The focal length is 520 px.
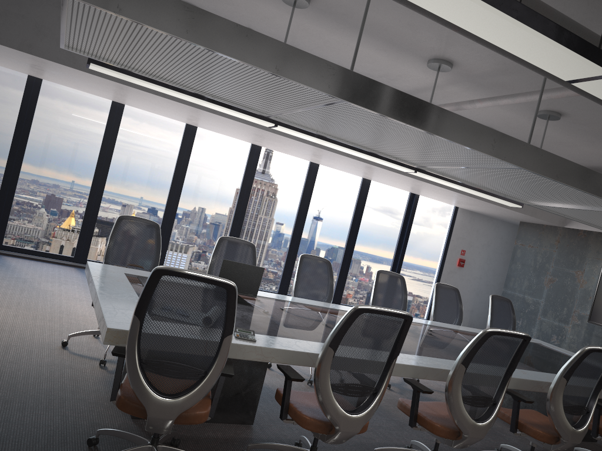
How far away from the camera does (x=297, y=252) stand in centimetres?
946

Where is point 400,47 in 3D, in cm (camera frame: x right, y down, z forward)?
(96, -172, 503)

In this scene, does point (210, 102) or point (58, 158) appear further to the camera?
point (58, 158)

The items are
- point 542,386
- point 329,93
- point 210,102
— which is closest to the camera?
point 329,93

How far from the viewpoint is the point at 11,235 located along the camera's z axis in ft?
24.6

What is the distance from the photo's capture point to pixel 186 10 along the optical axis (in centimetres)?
280

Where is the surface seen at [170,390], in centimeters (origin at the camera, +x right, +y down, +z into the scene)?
(-63, 79, 251)

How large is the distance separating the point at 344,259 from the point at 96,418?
701 cm

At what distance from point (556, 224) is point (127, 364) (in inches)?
349

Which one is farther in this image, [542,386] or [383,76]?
[383,76]

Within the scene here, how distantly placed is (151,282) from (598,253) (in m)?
8.64

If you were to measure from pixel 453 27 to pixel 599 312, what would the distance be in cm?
720

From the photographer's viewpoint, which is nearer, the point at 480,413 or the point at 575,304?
the point at 480,413

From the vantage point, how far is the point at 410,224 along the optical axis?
10.4m

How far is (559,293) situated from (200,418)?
8.45 metres

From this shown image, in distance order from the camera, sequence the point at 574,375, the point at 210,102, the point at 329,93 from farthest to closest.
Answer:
the point at 210,102 > the point at 574,375 > the point at 329,93

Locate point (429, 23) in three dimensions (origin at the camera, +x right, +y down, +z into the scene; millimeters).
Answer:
(1068, -1683, 4333)

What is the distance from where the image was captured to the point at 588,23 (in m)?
3.70

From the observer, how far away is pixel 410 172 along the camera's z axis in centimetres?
682

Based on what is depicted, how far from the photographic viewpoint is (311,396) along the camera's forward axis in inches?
128

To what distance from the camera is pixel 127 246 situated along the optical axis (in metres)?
4.70

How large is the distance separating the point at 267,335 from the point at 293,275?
6.23 meters

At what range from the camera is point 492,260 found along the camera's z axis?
37.4ft
